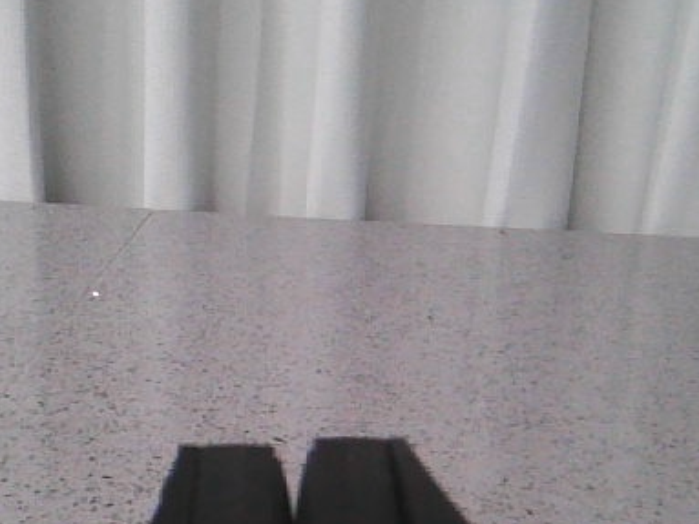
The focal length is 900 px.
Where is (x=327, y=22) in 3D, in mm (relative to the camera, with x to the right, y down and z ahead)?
(-17, -179, 678)

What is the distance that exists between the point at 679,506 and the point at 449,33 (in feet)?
1.444

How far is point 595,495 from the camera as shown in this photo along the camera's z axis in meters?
0.353

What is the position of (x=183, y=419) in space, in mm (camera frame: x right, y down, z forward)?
(-71, 68, 382)

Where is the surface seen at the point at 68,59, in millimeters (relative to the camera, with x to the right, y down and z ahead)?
(-224, -162, 703)

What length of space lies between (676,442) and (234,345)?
0.210 meters

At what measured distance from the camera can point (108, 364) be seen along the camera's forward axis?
42.7 centimetres

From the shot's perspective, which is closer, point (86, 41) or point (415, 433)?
point (415, 433)

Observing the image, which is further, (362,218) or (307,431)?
(362,218)

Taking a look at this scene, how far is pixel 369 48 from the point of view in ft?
2.265

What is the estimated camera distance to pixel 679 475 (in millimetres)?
373

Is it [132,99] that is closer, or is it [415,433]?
[415,433]

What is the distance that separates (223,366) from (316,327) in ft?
0.242

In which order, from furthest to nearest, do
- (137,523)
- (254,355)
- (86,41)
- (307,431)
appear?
(86,41)
(254,355)
(307,431)
(137,523)

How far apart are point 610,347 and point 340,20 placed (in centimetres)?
32.5

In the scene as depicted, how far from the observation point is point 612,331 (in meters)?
0.519

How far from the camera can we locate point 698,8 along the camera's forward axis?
0.679 meters

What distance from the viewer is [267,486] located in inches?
3.80

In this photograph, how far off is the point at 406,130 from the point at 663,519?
1.431 ft

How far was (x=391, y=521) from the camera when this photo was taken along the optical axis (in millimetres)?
92

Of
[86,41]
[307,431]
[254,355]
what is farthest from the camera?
[86,41]

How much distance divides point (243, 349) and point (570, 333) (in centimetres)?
18.4

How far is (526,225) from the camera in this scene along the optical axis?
0.733 metres
